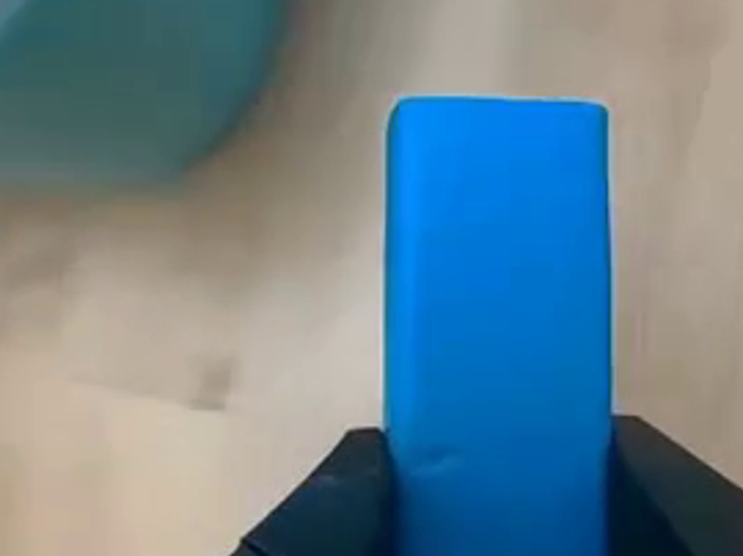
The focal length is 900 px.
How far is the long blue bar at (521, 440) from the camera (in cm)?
9.4
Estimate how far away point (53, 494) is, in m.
0.218
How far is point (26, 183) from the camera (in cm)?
16.6
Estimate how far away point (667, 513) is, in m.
0.079
